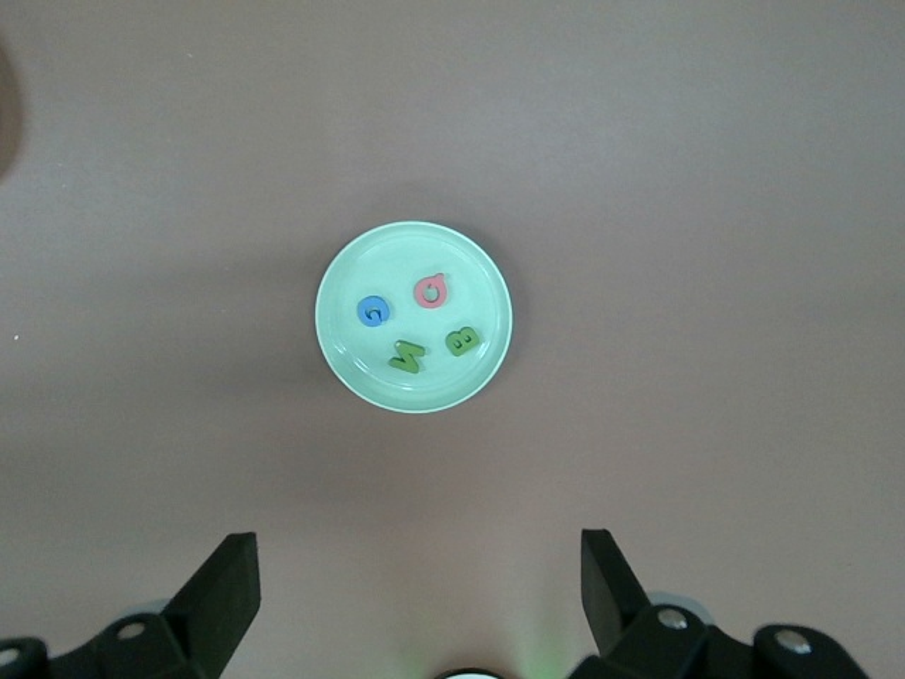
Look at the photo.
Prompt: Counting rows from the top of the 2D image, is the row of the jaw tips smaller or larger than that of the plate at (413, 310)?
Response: larger

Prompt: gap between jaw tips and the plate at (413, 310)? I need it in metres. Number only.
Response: 0.419

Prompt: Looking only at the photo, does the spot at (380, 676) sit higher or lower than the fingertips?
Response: lower

